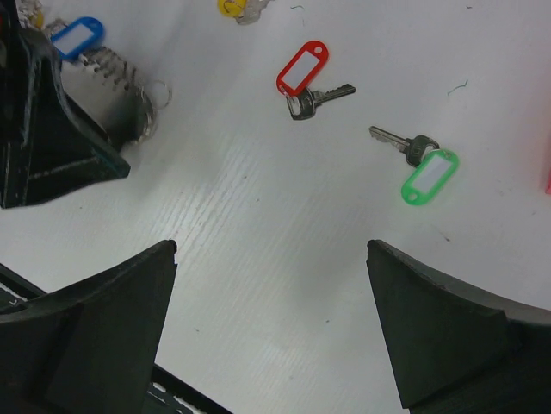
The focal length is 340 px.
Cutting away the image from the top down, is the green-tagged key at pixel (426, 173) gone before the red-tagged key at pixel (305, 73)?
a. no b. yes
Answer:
a
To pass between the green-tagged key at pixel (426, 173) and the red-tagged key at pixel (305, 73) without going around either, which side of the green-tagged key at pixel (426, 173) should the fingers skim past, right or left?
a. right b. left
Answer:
b
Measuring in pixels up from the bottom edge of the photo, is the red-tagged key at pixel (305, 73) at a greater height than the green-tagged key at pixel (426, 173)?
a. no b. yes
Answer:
b
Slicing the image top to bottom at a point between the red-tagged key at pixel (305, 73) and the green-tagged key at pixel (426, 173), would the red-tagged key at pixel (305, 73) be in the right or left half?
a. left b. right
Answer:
a
